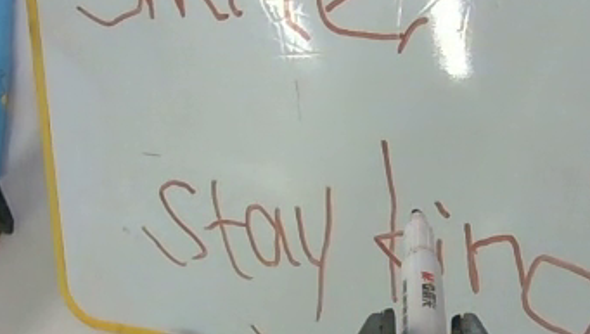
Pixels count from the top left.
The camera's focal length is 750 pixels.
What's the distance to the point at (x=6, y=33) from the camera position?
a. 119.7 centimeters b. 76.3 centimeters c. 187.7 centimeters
b. 76.3 centimeters

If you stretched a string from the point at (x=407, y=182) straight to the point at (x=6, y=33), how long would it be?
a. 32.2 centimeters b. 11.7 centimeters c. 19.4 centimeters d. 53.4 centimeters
d. 53.4 centimeters

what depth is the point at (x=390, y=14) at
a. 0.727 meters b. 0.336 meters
b. 0.336 meters

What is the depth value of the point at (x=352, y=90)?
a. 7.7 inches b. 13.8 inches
b. 13.8 inches

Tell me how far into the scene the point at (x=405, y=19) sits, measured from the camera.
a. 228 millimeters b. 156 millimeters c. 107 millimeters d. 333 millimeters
d. 333 millimeters

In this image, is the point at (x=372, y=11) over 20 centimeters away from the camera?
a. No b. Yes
b. Yes

